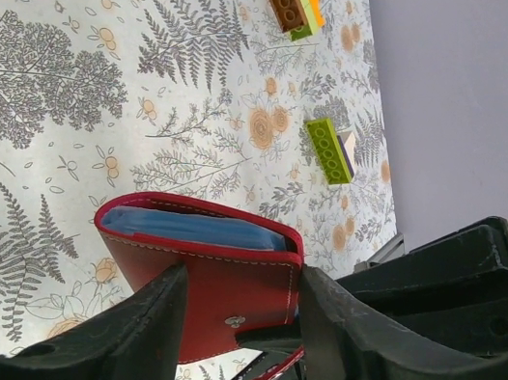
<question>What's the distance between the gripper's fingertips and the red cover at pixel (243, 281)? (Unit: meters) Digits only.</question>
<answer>0.003</answer>
